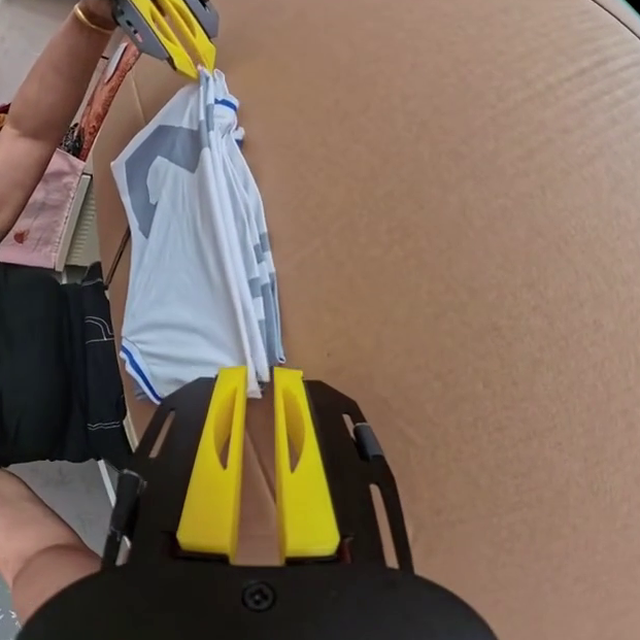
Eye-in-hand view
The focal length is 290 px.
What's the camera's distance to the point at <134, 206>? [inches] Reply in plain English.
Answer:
16.3 in.
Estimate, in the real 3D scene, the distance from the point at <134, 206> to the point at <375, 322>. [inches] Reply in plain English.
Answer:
Around 17.4 in.
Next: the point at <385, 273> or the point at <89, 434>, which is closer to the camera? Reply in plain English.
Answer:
Closer: the point at <385, 273>
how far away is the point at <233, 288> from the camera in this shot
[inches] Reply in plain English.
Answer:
Looks like 10.9 in.
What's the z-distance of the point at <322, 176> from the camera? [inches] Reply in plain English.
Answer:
Around 10.9 in.
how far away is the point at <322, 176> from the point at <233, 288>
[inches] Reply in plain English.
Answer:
My estimate is 5.6 in.
